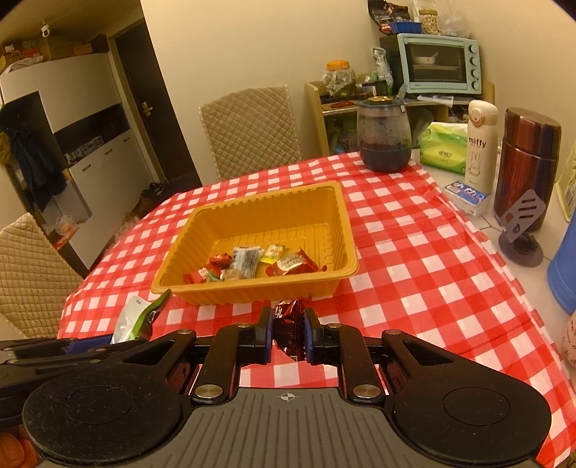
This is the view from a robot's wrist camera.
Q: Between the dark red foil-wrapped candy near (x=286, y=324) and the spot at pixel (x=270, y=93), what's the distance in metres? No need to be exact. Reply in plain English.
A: I get 1.21 m.
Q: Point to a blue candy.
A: I don't see any blue candy in this image.
